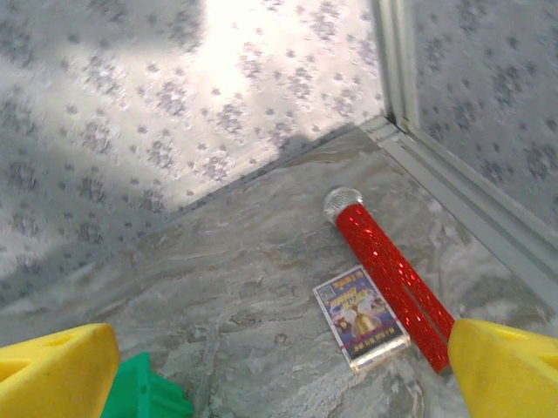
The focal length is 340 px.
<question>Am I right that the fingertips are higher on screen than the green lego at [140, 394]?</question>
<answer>yes</answer>
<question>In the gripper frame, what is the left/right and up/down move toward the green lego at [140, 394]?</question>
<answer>left 11.5 centimeters, down 18.3 centimeters</answer>
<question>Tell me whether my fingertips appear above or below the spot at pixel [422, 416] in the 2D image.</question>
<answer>above</answer>
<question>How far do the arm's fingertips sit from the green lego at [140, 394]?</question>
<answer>24.6 centimeters</answer>
